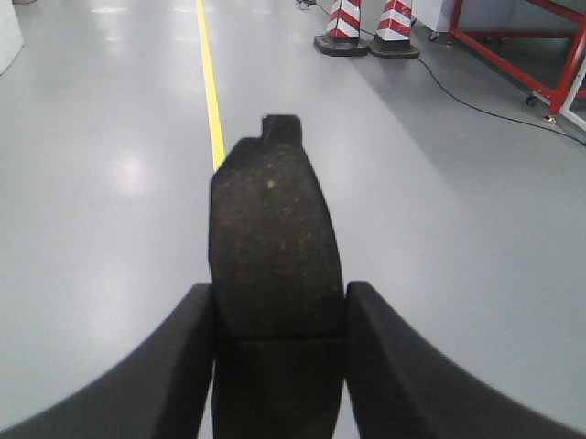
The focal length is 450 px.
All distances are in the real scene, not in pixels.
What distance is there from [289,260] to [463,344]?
1.377m

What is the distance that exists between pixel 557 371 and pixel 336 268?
1449 mm

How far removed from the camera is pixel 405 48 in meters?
3.428

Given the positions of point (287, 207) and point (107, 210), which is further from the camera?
point (107, 210)

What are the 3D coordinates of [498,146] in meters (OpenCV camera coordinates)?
(1.122, -0.277, 2.340)

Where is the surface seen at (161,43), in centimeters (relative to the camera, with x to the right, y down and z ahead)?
(-87.2, -114.9, 331.1)

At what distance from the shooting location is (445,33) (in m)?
3.682

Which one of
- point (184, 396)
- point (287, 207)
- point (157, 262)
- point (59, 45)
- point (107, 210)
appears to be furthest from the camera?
point (59, 45)

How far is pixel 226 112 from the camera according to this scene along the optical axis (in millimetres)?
2455

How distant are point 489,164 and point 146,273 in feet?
5.478

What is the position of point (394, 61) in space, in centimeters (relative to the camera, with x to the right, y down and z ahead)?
(82.8, -101.8, 331.5)

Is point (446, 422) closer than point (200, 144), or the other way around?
point (446, 422)

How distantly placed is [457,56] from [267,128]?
3769 mm

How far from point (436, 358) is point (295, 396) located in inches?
1.80

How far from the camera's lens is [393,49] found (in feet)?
11.185

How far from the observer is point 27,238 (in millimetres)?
1571

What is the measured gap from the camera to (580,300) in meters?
1.499

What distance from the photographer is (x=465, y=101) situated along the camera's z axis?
2.794m

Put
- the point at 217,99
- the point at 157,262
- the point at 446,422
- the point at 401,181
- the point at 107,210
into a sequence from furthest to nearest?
the point at 217,99, the point at 401,181, the point at 107,210, the point at 157,262, the point at 446,422

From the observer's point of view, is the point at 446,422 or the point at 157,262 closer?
the point at 446,422

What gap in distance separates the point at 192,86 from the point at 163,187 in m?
1.057

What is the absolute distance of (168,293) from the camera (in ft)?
4.605

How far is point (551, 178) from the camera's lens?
212.2 cm
